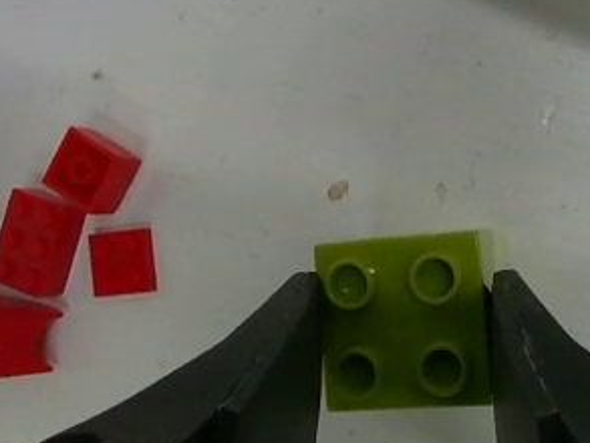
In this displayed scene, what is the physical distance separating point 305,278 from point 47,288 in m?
0.092

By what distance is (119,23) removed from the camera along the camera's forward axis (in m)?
0.208

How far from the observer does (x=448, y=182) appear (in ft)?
0.588

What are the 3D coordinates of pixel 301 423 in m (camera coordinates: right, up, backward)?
(0.001, -0.030, -0.120)

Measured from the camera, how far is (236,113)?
0.197m

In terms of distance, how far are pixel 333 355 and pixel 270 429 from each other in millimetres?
52

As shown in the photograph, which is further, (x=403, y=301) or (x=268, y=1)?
(x=268, y=1)

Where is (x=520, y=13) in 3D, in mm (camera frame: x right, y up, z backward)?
(51, 47, -172)

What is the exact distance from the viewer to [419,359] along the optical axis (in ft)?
0.470

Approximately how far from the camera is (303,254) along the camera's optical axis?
7.56 inches

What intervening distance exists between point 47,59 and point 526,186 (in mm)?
127

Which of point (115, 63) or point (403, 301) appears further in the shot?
point (115, 63)

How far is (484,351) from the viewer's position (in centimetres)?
14.3

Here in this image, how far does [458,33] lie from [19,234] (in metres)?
0.118

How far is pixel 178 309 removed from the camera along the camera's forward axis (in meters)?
0.204

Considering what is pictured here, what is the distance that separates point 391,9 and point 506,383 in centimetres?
10.1

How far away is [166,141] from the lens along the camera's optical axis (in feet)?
0.669

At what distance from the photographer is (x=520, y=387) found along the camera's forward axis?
9.4 centimetres

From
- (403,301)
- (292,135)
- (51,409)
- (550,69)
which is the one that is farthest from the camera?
(51,409)

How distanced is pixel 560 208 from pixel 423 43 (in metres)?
0.049

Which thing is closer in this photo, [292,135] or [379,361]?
[379,361]

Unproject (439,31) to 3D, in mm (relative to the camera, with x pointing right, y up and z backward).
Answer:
(33, 44, -179)

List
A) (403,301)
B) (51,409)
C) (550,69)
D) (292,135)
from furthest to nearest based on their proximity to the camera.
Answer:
1. (51,409)
2. (292,135)
3. (550,69)
4. (403,301)
